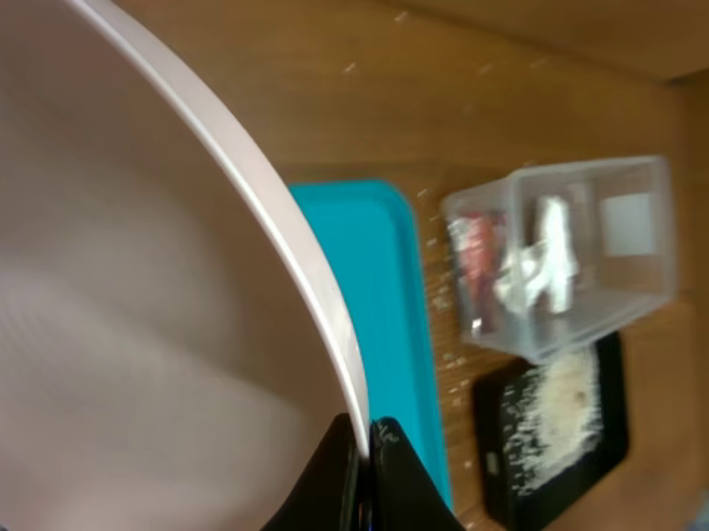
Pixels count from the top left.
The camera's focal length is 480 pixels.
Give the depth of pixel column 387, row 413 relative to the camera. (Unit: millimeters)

461

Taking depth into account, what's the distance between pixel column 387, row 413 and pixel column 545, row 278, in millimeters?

248

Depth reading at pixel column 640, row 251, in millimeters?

630

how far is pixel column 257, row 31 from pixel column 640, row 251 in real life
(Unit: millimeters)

547

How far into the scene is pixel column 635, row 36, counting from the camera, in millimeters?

615

